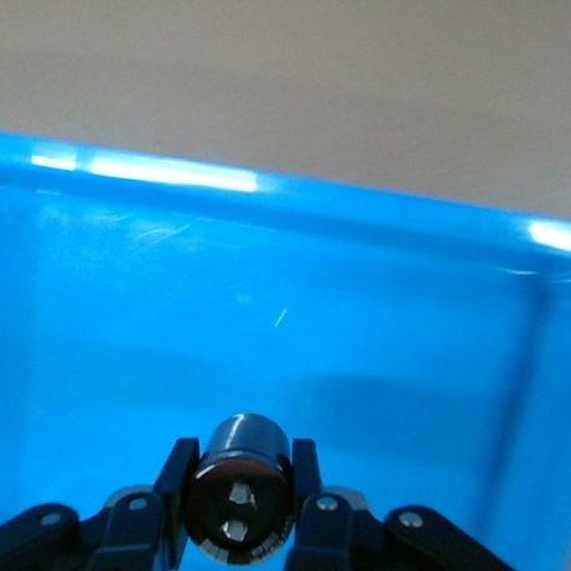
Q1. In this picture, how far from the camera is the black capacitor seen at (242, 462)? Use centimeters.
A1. 13.1 cm.

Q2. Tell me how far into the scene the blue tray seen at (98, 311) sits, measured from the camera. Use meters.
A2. 0.249 m.

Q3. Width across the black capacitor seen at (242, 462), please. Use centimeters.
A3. 2.9 cm.

